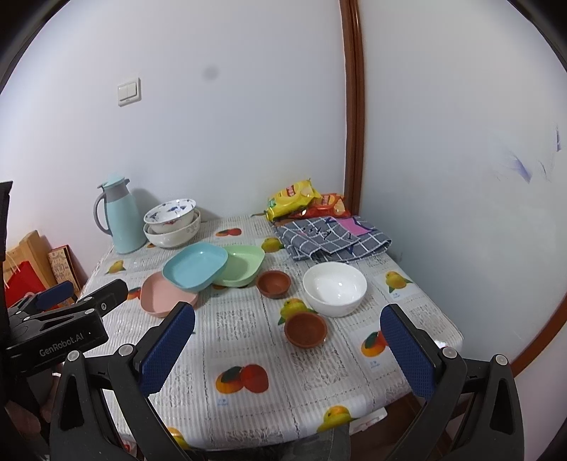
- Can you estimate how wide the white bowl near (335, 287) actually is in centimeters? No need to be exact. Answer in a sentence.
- The real-world width of the white bowl near (335, 287) is close to 12 centimetres.
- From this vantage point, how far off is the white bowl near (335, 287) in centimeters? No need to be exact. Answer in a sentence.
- In this image, the depth of the white bowl near (335, 287) is roughly 44 centimetres.
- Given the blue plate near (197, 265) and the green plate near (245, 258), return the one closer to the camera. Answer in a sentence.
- Between the blue plate near (197, 265) and the green plate near (245, 258), the lens is nearest to the blue plate.
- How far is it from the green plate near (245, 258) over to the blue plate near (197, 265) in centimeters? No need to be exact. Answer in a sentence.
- As the crow flies, the green plate near (245, 258) to the blue plate near (197, 265) is 13 centimetres.
